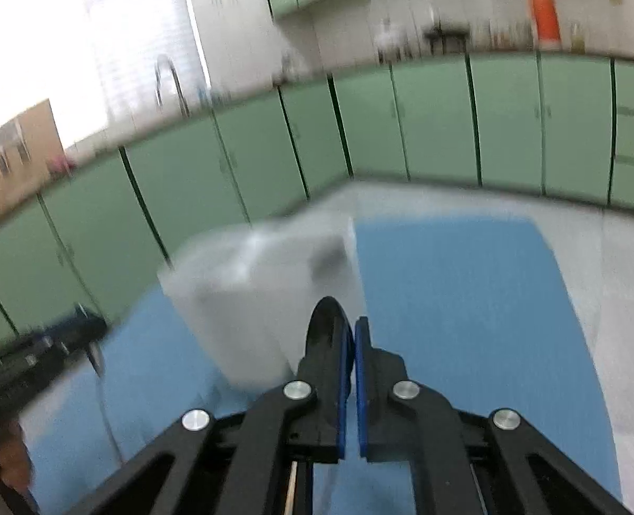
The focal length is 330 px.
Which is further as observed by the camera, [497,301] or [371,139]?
[371,139]

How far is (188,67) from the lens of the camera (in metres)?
1.735

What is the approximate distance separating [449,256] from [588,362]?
0.216m

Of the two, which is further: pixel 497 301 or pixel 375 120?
pixel 375 120

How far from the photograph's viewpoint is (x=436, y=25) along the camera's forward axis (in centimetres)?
132.3

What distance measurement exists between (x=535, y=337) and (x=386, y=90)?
5.802 ft

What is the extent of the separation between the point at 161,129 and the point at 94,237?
566 millimetres

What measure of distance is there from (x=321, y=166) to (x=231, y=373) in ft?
6.142

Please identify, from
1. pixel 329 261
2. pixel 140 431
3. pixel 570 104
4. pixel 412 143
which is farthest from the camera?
pixel 412 143

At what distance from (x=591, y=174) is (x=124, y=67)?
2601 millimetres

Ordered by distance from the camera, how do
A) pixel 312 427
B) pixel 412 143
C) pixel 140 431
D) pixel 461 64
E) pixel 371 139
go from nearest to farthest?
pixel 312 427 → pixel 140 431 → pixel 461 64 → pixel 412 143 → pixel 371 139

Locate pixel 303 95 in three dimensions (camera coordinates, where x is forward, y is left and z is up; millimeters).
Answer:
(1781, 100, 970)

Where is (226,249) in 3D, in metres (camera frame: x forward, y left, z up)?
(0.277, 0.079, 0.007)

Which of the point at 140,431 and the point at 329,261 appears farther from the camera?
the point at 140,431

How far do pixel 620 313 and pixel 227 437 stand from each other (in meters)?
1.149

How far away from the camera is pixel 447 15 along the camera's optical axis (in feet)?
5.007

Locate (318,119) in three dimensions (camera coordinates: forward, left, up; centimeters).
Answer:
(190.8, 0.3, 86.0)

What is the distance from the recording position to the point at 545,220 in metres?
1.206

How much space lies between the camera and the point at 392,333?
0.978 feet

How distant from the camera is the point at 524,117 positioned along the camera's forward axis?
1.192 metres

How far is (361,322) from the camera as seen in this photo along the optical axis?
11.5cm

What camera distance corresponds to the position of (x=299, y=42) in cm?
222.7

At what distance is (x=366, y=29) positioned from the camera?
1.987 metres
